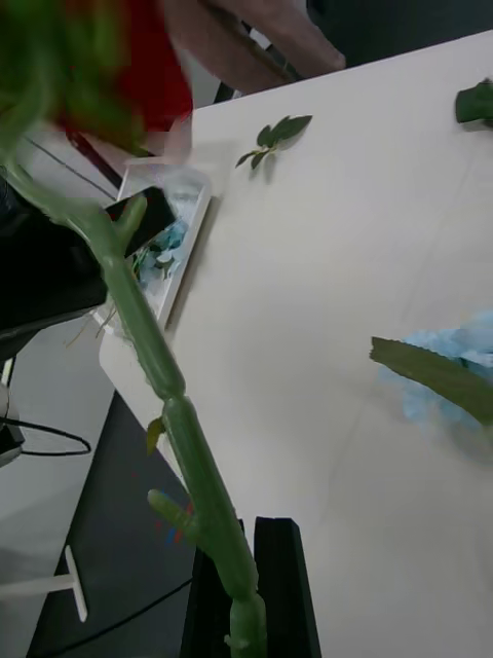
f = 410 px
<question>Along the optical axis, what's the offset from the point at column 461, row 211 to the point at column 81, row 351?
1. 46.2 centimetres 2. 100.7 centimetres 3. 21.2 centimetres 4. 219.6 centimetres</question>
<answer>4</answer>
<question>Which object has the greater depth, the point at column 102, row 355 or the point at column 53, row 538?
1. the point at column 53, row 538 2. the point at column 102, row 355</question>
<answer>1</answer>
<question>What's the distance to the point at column 379, row 175 from the camera position?
1. 74.7 centimetres 2. 51.4 centimetres</question>
<answer>2</answer>
<question>For this image, determine the depth of the point at column 408, row 611.
1. 38.1 centimetres 2. 54.7 centimetres</question>
<answer>1</answer>
<question>what is distance between the point at column 379, row 175 and the point at column 140, row 523
1. 232.4 centimetres 2. 132.0 centimetres</question>
<answer>1</answer>
<question>Based on this photo, what's the distance between the point at column 408, row 611 and the point at column 461, row 211?
1. 40.2 centimetres 2. 22.2 centimetres</question>
<answer>1</answer>
<question>Is the point at column 140, row 523 more than 99 centimetres from where the picture was taken?
1. No 2. Yes</question>
<answer>2</answer>
